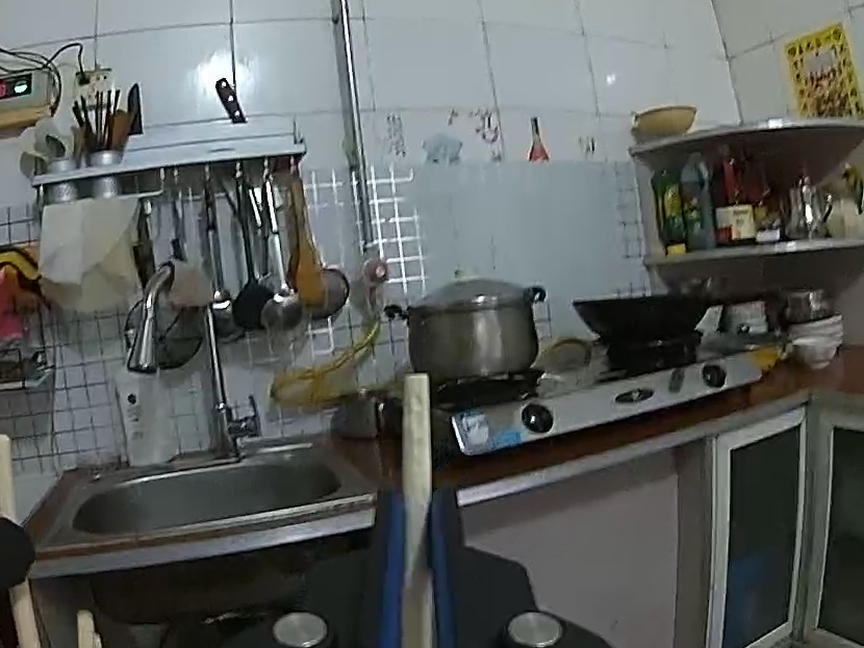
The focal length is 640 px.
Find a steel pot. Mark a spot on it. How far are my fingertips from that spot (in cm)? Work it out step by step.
Where the fingertips would meet: pixel (418, 515), depth ≈ 12.9 cm
Steel pot: pixel (471, 329), depth ≈ 113.3 cm
Ahead = object depth - fingertip depth = 113.3 - 12.9 = 100.4 cm
Right of the fingertips ≈ 10.1 cm
Down from the fingertips ≈ -5.4 cm
Straight-line distance = sqrt(ahead^2 + right^2 + down^2) = sqrt(100.4^2 + 10.1^2 + (-5.4)^2) = 101.1 cm
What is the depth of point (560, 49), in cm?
164.1
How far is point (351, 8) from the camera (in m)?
1.43
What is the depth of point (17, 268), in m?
1.06
